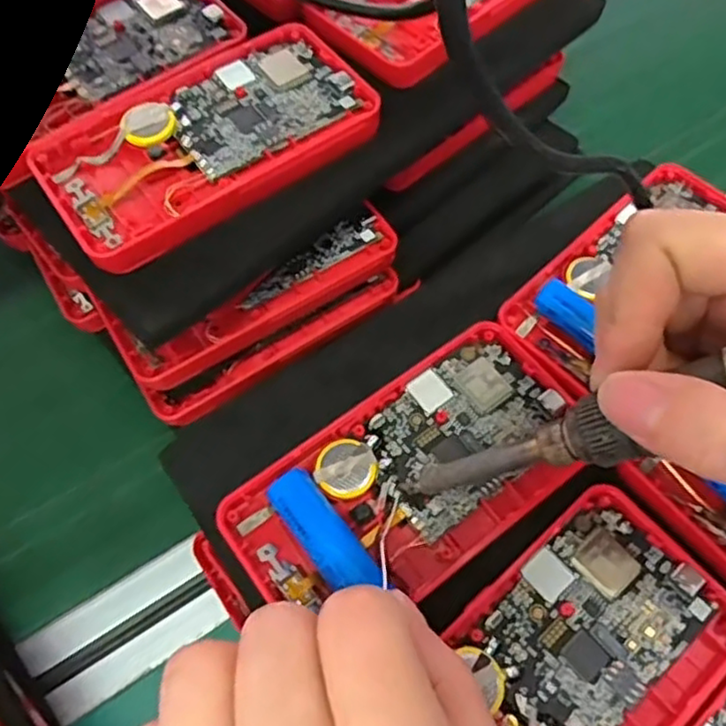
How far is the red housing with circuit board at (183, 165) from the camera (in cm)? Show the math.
Edges: (64, 226), (351, 67)
Real size ≈ 12.1 cm
Apparent size = √((351 - 64)² + (226 - 67)²) = 328 px
Focal length ≈ 670 px
Depth = focal length × real size / apparent size = 670 × 12.1 / 328 = 24.7 cm
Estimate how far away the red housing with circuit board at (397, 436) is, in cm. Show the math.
Edges: (261, 599), (563, 389)
Real size ≈ 12.1 cm
Apparent size = √((563 - 261)² + (599 - 389)²) = 368 px
Depth = focal length × real size / apparent size = 670 × 12.1 / 368 = 22.0 cm
